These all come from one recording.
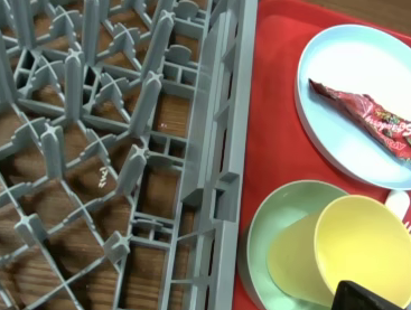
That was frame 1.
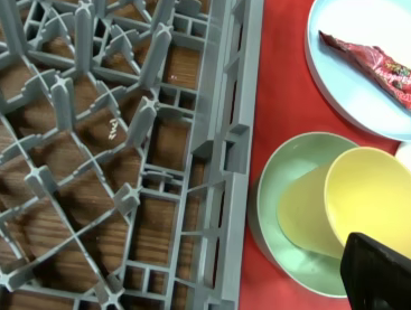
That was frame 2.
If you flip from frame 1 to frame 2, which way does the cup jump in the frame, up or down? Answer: up
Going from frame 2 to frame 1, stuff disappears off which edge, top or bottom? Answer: bottom
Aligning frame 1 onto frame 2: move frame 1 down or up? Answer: up
